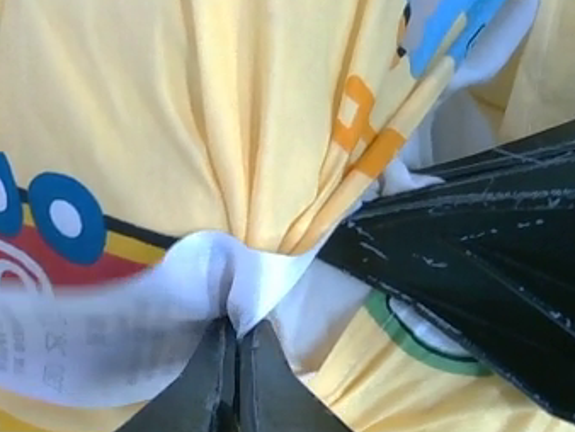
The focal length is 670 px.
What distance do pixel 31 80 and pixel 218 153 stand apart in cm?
4.1

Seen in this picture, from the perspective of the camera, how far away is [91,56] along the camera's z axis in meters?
0.129

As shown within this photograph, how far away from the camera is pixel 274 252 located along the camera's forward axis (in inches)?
5.28

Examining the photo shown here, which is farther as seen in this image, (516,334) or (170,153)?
(516,334)

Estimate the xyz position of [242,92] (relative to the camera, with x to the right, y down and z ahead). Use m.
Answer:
(-0.009, -0.023, 0.129)

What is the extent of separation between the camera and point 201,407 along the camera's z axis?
0.089 meters

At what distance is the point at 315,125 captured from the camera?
137mm

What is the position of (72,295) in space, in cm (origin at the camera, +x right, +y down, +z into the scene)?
(-4.5, 1.6, 13.5)

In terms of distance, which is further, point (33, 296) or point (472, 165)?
point (472, 165)

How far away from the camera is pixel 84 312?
0.443ft

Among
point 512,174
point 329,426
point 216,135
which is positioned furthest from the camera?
point 512,174

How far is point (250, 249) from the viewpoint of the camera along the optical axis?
0.128 meters

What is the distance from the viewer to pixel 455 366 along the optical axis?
0.591ft

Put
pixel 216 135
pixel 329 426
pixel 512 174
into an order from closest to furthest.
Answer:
pixel 329 426 → pixel 216 135 → pixel 512 174

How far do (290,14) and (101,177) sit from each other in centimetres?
4.9

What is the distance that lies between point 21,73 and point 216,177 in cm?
4.5

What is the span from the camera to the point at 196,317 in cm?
13.1

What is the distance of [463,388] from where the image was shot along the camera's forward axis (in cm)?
18.1

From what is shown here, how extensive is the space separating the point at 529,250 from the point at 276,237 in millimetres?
62

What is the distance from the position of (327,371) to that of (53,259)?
76 mm

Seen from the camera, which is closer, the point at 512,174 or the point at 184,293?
the point at 184,293

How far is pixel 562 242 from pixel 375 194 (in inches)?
1.73

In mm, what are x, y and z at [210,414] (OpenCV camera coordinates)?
(-10, 26, 86)
